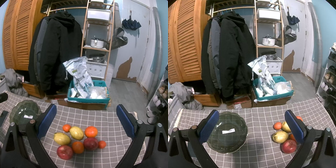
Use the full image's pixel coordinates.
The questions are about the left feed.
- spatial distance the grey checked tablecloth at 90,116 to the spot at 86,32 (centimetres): 99
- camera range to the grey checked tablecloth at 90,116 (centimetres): 45
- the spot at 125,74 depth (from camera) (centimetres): 164
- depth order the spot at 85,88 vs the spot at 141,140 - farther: spot at 85,88
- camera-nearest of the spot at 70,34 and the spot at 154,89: spot at 70,34
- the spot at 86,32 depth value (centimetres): 91
